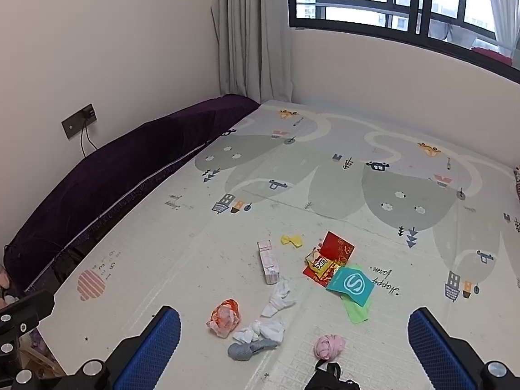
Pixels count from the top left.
**Question:** will need to grip the teal packet at (354, 286), how wide is it
Reply in plain English.
**Answer:** The teal packet at (354, 286): about 11.7 centimetres.

**Question:** Out of the teal packet at (354, 286) and the yellow scrap at (291, 240), which one is the farther away? Reply in plain English.
**Answer:** The yellow scrap is farther.

**Question:** how far away is the pink ball at (329, 346) from the camera in this shot
Reply in plain English.
**Answer:** 61.3 centimetres, roughly.

**Question:** Quick one: the crumpled orange wrapper at (225, 317) or the pink carton at (268, 261), which is farther out from the camera? Reply in plain English.
**Answer:** Farther: the pink carton

**Question:** I want to know how far the red packet at (331, 254) is from the camera. Reply in plain English.
**Answer:** It's 80.3 centimetres away.

